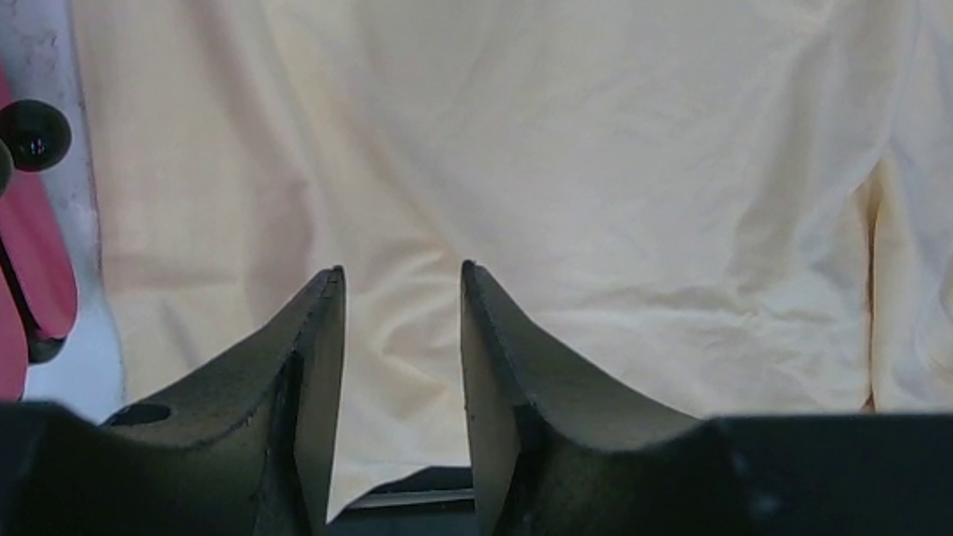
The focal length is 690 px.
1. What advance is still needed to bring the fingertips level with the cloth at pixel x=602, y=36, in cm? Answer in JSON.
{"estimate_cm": 20.6}
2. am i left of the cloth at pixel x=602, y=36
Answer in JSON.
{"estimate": true}
